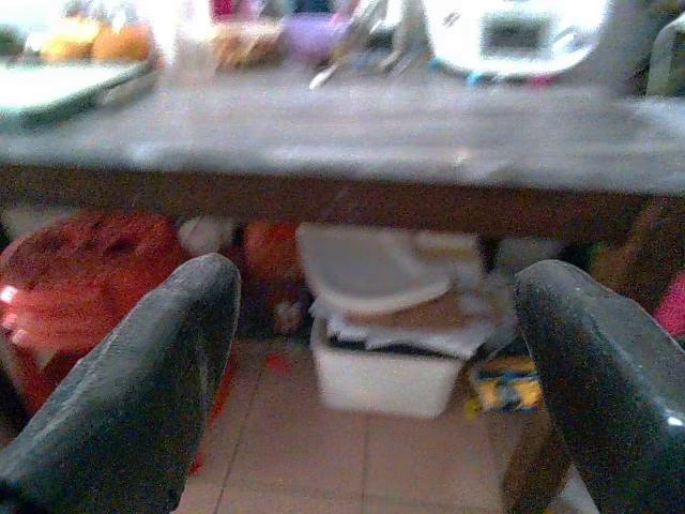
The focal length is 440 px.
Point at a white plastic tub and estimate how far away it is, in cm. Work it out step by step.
Position in the image: (398, 384)
Edges: (315, 360), (448, 399)
Apparent size = √((448 − 315)² + (399 − 360)²) = 139 px
Real size ≈ 29.1 cm
Depth = focal length × real size ÷ apparent size = 440 × 29.1 ÷ 139 = 92.1 cm
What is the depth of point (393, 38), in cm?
85.7
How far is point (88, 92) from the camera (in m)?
0.516
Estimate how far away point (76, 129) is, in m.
0.442
